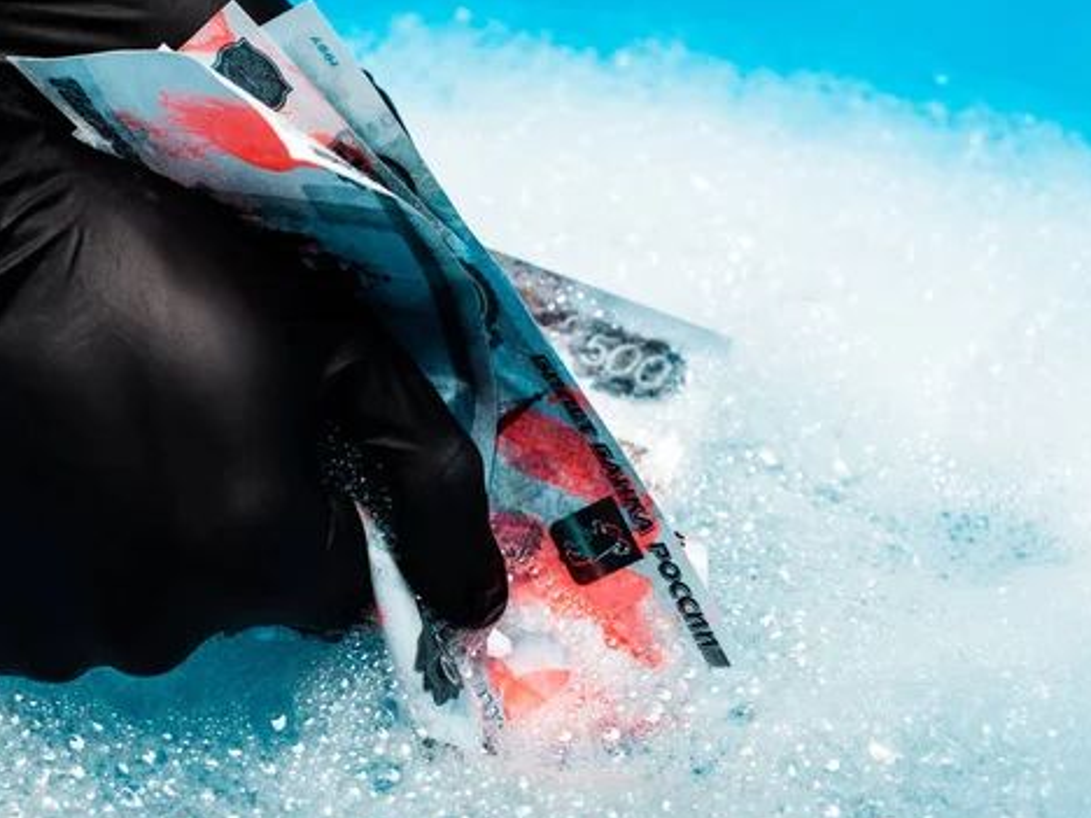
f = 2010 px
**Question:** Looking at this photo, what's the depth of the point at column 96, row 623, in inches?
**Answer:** 14.4 inches or so.

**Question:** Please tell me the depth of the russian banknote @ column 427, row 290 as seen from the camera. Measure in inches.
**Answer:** The russian banknote @ column 427, row 290 sits about 14.3 inches away.

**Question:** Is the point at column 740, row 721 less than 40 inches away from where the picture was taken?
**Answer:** Yep

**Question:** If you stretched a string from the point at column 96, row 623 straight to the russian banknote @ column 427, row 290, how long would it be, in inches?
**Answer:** 3.4 inches or so.

